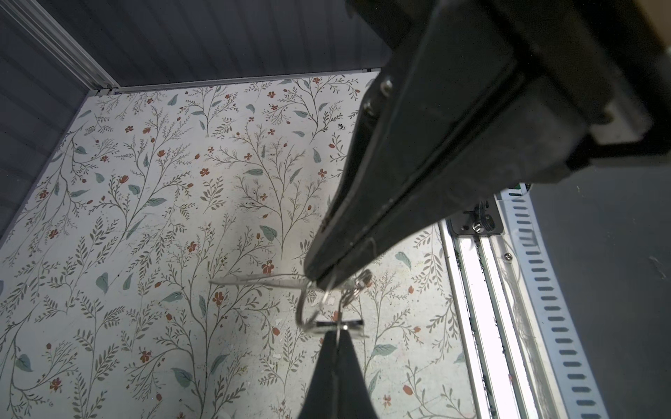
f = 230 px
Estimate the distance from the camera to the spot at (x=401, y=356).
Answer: It's roughly 28.2 cm from the lens.
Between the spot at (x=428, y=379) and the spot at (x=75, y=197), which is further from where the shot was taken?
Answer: That would be the spot at (x=75, y=197).
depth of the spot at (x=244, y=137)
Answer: Estimated at 44.2 cm.
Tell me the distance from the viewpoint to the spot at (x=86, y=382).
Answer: It's 29.7 cm away.
